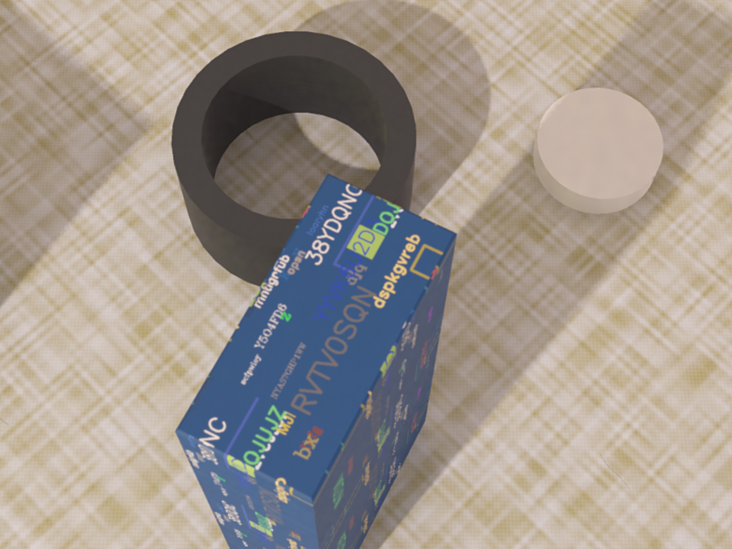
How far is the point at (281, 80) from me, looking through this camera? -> 56.4 cm
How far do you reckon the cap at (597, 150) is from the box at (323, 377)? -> 26.1 cm
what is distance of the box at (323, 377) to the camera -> 34.7 cm
